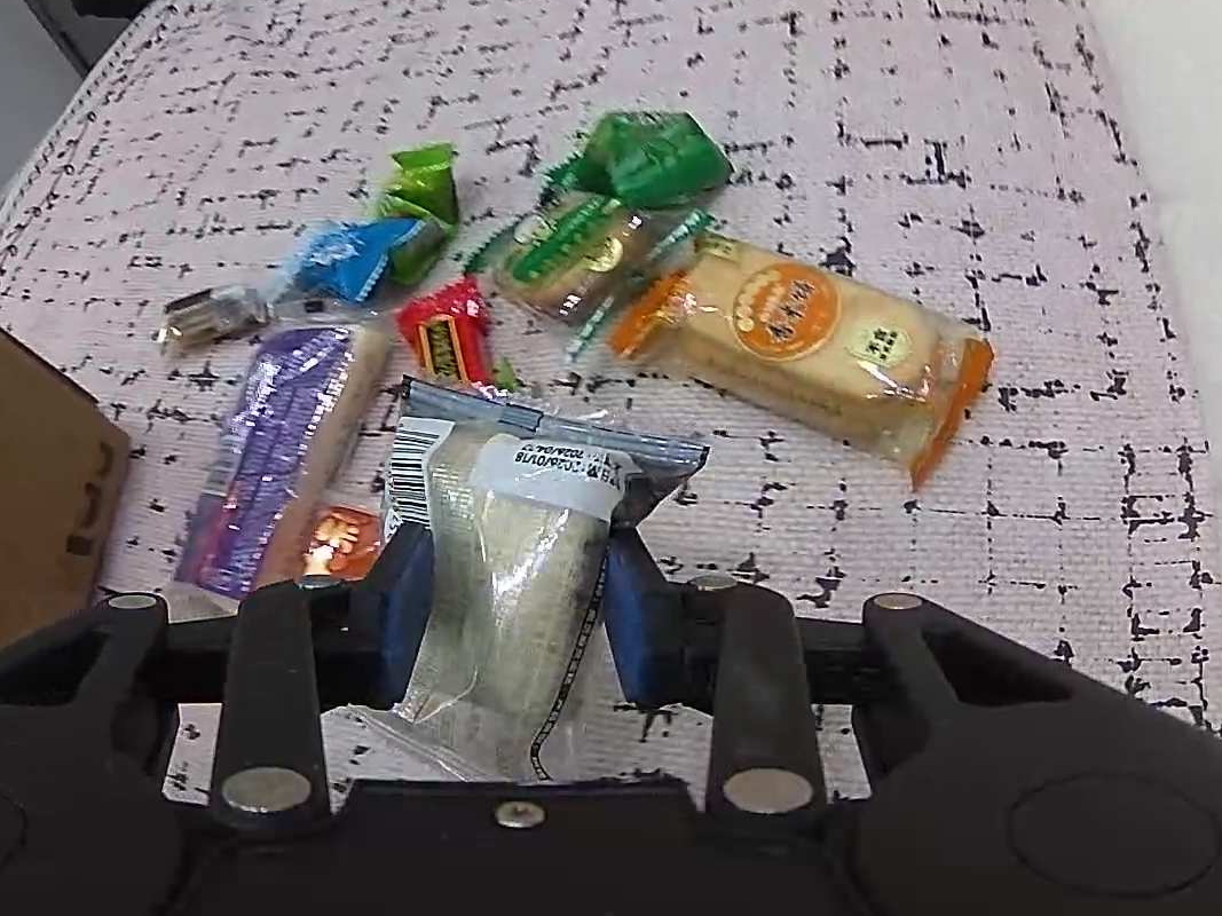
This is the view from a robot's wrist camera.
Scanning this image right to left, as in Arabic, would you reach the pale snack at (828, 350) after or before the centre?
before
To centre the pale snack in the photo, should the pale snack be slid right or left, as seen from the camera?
left
